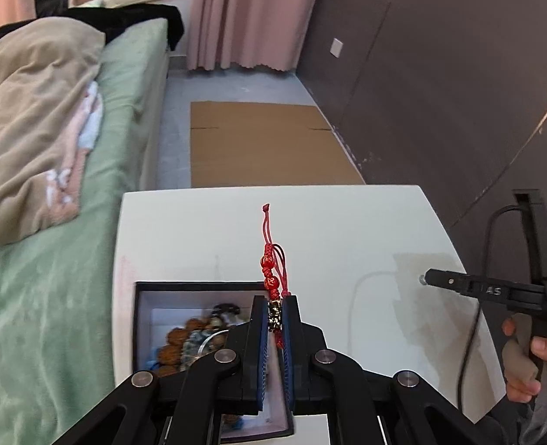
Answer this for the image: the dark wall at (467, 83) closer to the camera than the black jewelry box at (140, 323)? nope
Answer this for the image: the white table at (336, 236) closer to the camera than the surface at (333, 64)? yep
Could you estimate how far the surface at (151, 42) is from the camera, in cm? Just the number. 65.2
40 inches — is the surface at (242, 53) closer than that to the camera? nope
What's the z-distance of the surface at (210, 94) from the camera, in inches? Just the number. 50.9
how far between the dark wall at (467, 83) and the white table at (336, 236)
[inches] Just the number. 26.5
